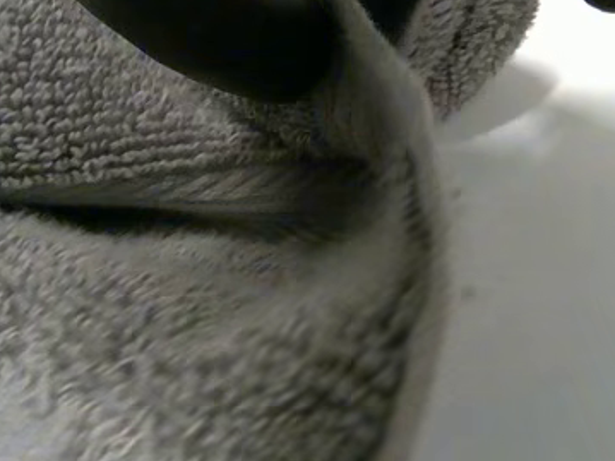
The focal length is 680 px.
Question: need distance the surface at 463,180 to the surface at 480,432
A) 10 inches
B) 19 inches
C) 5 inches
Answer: C

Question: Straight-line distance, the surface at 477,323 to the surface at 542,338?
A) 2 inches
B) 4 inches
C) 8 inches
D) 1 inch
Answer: D

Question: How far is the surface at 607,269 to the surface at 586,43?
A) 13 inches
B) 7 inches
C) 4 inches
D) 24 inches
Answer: B

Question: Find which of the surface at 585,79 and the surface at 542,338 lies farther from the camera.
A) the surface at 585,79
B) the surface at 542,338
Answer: A

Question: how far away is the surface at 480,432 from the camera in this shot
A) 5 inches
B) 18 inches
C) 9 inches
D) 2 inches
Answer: C

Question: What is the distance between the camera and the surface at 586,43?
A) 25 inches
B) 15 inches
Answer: B

